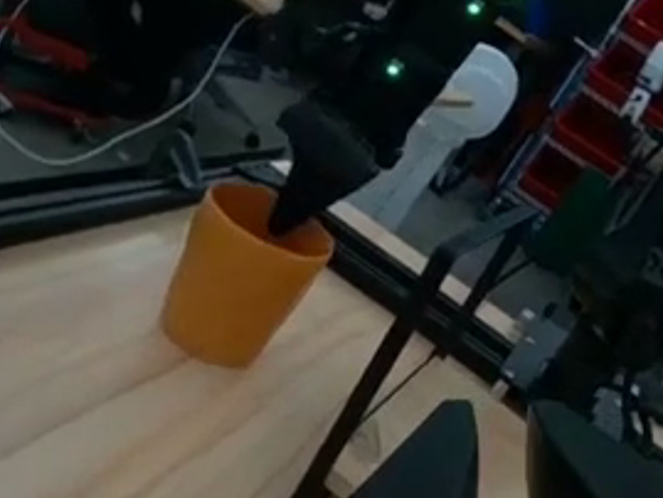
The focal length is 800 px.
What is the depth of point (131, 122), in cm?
264.5
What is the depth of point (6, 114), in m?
2.465
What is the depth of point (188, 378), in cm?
49.8
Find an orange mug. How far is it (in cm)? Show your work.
Pixel: (247, 272)
Opposite edges: (187, 242), (290, 314)
Size in the image = sqrt((290 - 187)**2 + (314 - 242)**2) = 126 px
Actual size ~ 7.8 cm
Distance = focal length * actual size / size in the image = 800 * 7.8 / 126 = 49.5 cm
